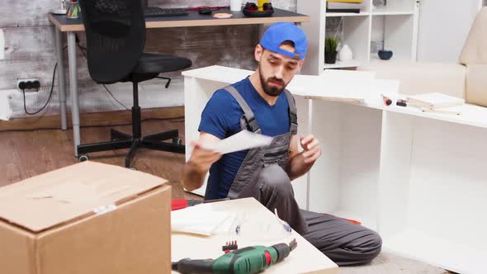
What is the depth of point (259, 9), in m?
4.236
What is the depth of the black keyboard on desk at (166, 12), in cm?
404.7
